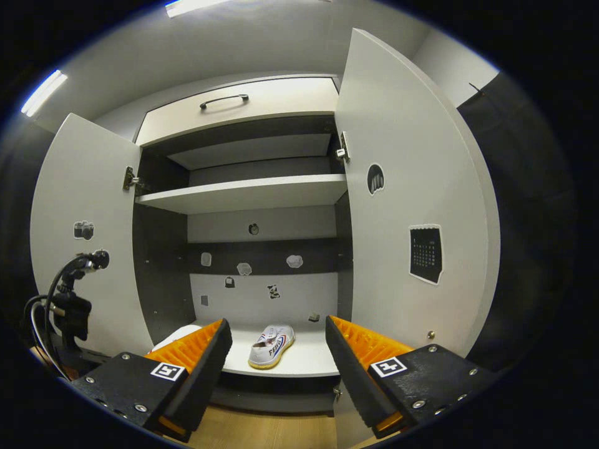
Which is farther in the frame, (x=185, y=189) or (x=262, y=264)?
(x=262, y=264)

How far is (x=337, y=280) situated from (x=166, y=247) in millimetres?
547

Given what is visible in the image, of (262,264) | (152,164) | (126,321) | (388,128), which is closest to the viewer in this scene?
(388,128)

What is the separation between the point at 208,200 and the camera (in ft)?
1.483

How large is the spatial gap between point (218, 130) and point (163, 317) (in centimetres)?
59.4

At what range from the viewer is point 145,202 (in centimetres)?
39.1

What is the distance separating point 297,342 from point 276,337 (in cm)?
8.3

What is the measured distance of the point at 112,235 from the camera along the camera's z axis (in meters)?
0.286

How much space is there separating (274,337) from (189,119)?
66.1cm

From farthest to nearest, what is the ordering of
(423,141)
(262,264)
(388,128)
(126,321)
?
1. (262,264)
2. (126,321)
3. (388,128)
4. (423,141)

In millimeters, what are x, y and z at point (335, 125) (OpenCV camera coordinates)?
(86, -250, 390)

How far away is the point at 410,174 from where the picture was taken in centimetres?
13.8

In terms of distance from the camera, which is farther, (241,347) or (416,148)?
(241,347)

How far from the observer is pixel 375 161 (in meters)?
0.207

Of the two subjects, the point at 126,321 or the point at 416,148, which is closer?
the point at 416,148

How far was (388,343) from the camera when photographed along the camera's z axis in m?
0.090

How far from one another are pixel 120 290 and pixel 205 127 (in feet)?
1.528

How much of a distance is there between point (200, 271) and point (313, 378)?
0.520 meters

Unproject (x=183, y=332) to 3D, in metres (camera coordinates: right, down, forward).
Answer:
(-0.358, 0.394, 0.472)

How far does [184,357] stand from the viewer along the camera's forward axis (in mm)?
73

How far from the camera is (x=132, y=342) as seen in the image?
0.870 feet

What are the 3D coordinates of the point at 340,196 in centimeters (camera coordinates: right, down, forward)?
(10.7, -8.2, 49.8)

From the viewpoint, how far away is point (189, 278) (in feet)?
1.963
